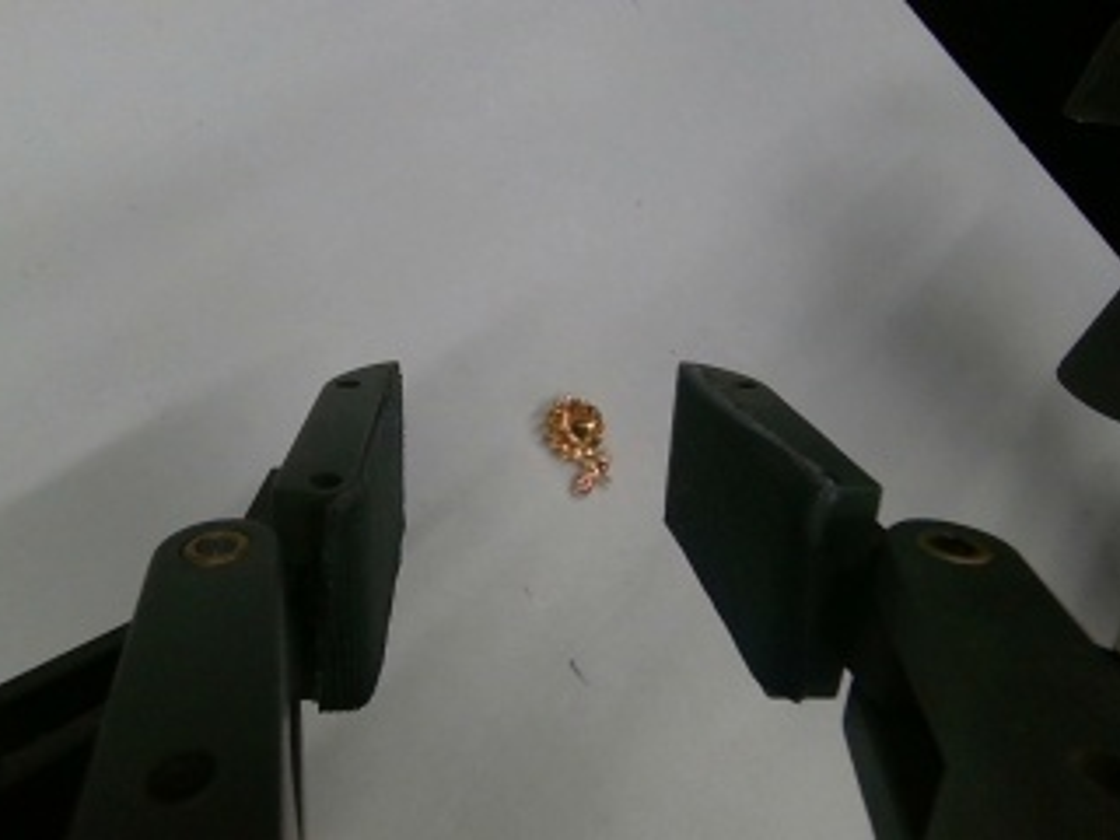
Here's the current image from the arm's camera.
### length the gold charm please
In inches, please.
Looks like 0.9in.

### Would a 1in slot accommodate the gold charm widthwise?
yes

### Looking at this photo, what's the depth of the gold charm? In inches, please.
About 6.6in.

